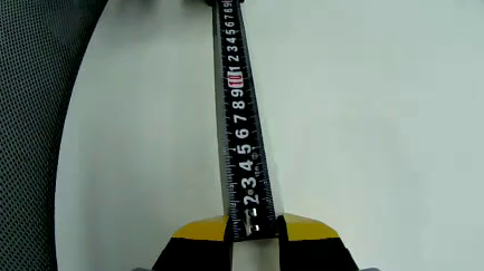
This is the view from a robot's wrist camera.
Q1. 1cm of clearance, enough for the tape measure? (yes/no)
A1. No

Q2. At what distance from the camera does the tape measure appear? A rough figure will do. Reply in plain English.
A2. I'd say 13cm.

